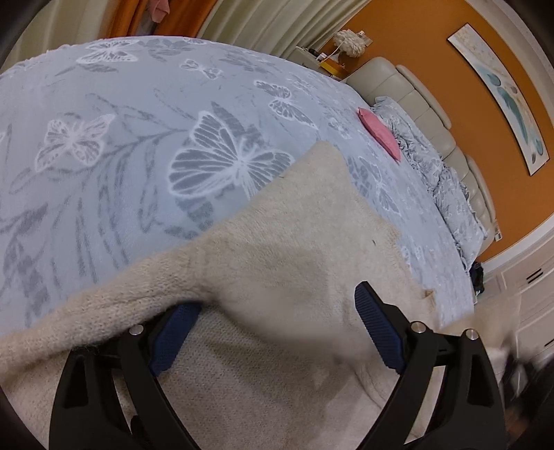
1. If I'm looking through this camera, how far away is the cream fuzzy knit garment at [277, 263]?
(1) 25.9 cm (2) 13.8 cm
2
2. Please tell me the depth of the surface at [264, 215] as seen from the camera.
(1) 23.3 cm (2) 15.2 cm
2
3. In terms of distance from the camera, by what margin does the beige padded headboard at [426, 114] exceed the pale blue butterfly-print blanket at [139, 145]?
(1) 63.2 cm (2) 98.5 cm
2
4. How far does the camera sit from the surface at [159, 247]?
(1) 45.8 cm (2) 10.8 cm (3) 28.3 cm (4) 17.5 cm
2
5. Between the beige padded headboard at [426, 114] and the cream fuzzy knit garment at [277, 263], how far is it?
(1) 104.4 cm (2) 64.9 cm (3) 40.4 cm (4) 167.9 cm
4
6. Find the distance between the surface at [408, 119] and the camera.
(1) 161.1 cm (2) 106.4 cm
2
